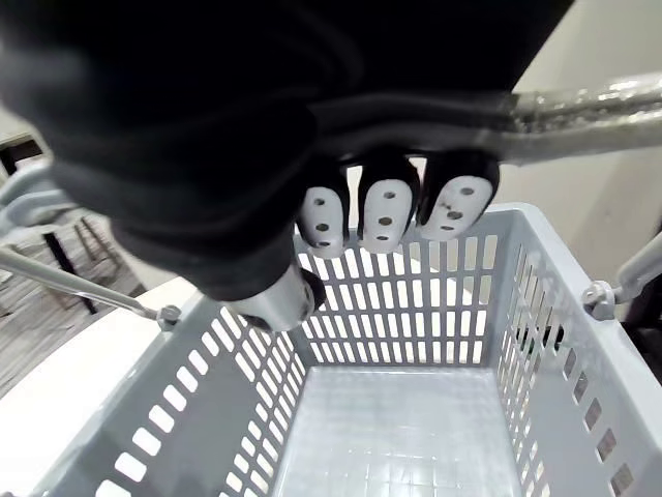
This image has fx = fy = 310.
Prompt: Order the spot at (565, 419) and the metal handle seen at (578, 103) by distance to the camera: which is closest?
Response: Comparing the spot at (565, 419) with the metal handle seen at (578, 103), the nearer to the camera is the metal handle seen at (578, 103).

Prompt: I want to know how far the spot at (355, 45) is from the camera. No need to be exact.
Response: The spot at (355, 45) is at a depth of 0.05 metres.

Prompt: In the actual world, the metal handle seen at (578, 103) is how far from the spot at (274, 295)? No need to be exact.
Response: The metal handle seen at (578, 103) and the spot at (274, 295) are 0.08 metres apart.

